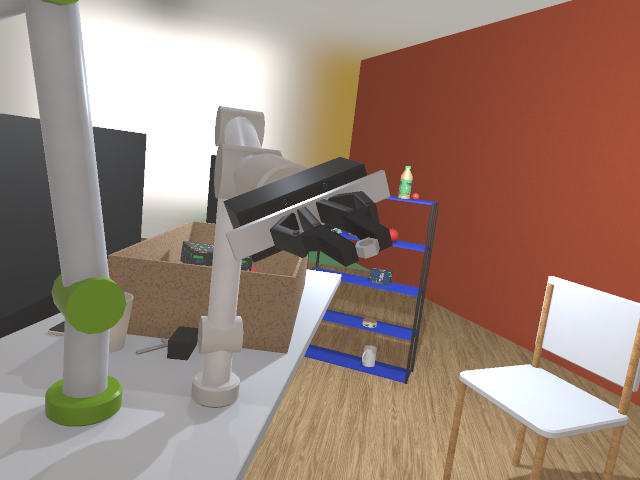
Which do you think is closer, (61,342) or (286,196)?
(286,196)

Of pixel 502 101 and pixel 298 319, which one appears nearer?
pixel 298 319

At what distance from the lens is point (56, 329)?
100.8cm

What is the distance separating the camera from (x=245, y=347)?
3.421 feet

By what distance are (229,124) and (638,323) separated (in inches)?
63.31

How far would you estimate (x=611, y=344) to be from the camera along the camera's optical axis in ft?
5.684

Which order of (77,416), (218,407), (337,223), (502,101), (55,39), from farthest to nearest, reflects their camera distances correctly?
(502,101) → (218,407) → (77,416) → (55,39) → (337,223)

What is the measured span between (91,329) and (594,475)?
225.9 centimetres

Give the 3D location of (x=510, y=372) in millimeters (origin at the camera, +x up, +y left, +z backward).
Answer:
(-532, -765, -1934)

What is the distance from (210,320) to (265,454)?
140.9 cm

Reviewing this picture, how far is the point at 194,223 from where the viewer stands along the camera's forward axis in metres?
1.605

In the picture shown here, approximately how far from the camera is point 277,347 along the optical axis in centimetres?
104.0

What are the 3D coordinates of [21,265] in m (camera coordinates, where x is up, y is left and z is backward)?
(-0.070, 0.825, -1.331)

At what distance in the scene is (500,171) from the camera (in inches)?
153.39

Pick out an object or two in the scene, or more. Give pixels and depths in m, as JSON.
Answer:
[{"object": "nut", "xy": [367, 247], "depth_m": 0.285}]

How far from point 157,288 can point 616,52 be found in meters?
3.272

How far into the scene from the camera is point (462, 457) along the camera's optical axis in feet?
6.940

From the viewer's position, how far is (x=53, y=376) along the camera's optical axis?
2.727 feet
